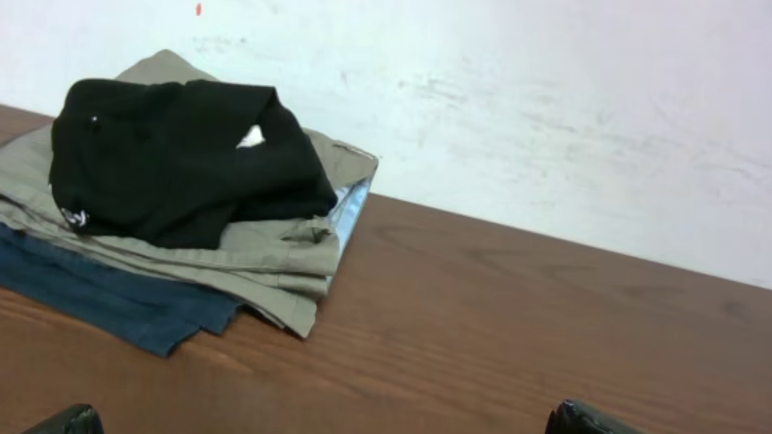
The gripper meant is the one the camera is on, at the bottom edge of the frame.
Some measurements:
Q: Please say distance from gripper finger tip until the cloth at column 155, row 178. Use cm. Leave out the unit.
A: 28.0
